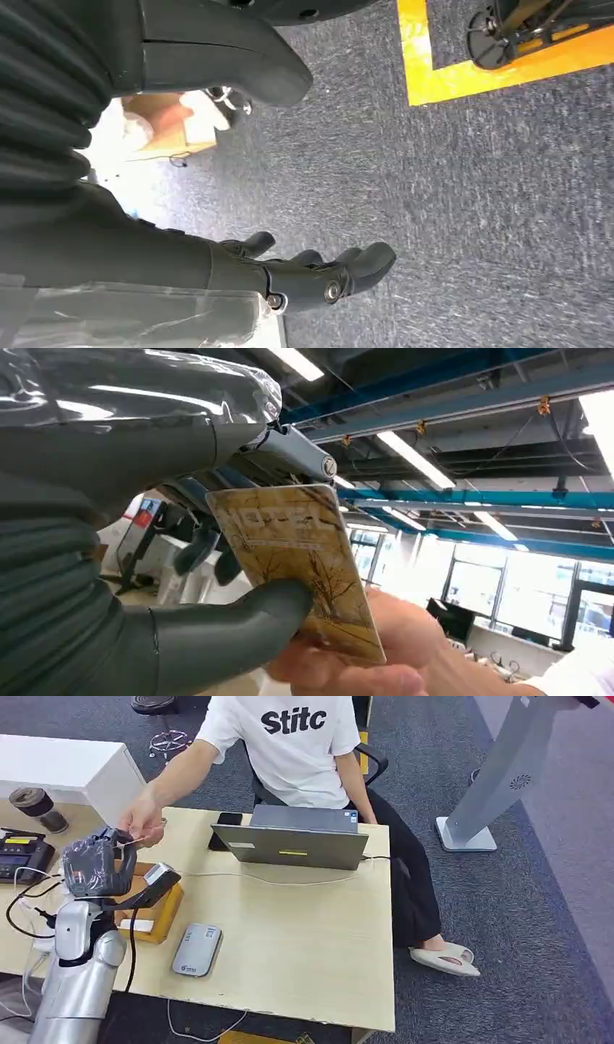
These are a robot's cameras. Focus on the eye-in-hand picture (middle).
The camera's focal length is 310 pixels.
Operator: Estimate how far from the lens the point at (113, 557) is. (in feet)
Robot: 4.8 ft
